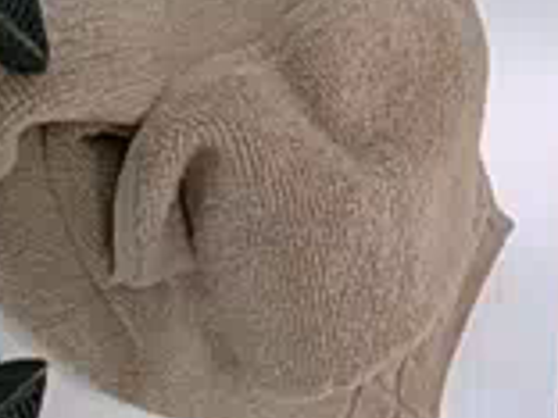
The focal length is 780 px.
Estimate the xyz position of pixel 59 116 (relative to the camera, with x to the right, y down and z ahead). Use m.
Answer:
(-0.053, -0.023, 0.193)

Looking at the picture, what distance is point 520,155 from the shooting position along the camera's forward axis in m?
0.481

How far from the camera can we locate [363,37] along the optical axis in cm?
24.0

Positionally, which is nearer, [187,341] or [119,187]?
[119,187]

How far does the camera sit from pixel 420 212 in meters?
0.238

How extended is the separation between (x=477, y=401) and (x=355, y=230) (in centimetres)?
31.7

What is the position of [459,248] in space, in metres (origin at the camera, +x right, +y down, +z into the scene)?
(0.066, 0.014, 0.278)

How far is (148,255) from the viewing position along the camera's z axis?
22.1 centimetres

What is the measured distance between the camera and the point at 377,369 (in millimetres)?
242

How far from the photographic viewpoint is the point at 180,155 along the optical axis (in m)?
0.203

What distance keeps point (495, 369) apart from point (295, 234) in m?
0.340

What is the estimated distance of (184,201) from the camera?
221mm

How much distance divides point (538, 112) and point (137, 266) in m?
0.348

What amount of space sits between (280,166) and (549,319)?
418mm

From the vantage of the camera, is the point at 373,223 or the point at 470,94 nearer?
the point at 373,223

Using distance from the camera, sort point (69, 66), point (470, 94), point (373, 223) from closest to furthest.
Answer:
1. point (69, 66)
2. point (373, 223)
3. point (470, 94)

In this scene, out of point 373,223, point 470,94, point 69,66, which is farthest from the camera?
point 470,94

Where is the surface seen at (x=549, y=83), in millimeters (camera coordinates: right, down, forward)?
(177, -82, 494)

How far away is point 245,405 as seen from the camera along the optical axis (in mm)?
316

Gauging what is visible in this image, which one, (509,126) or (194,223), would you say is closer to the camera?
(194,223)

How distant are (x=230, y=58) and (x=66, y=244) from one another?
72 millimetres

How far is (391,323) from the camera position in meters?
0.237

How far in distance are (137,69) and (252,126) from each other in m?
0.033
